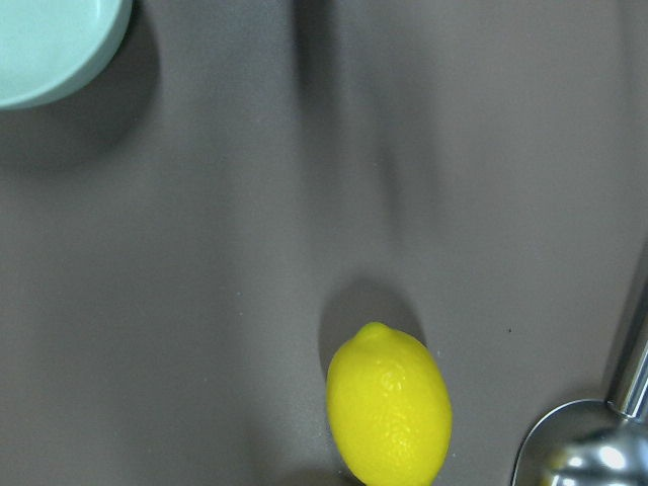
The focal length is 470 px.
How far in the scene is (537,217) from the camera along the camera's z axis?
0.938 feet

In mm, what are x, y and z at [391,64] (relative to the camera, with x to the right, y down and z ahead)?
(39, -105, 277)

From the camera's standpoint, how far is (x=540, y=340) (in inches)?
11.39

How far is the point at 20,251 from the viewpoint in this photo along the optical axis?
27.0 cm

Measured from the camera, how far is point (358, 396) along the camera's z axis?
0.745 ft

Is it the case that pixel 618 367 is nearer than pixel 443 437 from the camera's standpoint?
No

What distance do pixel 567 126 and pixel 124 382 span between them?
1.008 ft

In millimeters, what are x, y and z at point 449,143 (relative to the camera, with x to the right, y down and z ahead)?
(74, -59, 281)

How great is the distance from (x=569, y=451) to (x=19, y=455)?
32.4 cm

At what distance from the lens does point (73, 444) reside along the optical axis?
27.7 centimetres

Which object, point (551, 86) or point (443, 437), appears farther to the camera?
point (551, 86)

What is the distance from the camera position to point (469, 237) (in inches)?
11.18

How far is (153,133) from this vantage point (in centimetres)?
27.1

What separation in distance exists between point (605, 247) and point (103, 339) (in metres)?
0.31

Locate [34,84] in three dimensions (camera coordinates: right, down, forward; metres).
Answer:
(-0.156, -0.084, 0.251)

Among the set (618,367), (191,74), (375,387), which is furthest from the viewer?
(618,367)

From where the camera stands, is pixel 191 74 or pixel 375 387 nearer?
pixel 375 387

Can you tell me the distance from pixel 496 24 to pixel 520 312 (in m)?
0.17

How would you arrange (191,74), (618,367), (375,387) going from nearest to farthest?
1. (375,387)
2. (191,74)
3. (618,367)

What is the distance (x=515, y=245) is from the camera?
0.29m

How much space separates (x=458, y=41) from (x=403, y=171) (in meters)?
0.08

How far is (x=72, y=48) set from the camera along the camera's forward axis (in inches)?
10.06

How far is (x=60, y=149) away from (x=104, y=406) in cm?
15.2
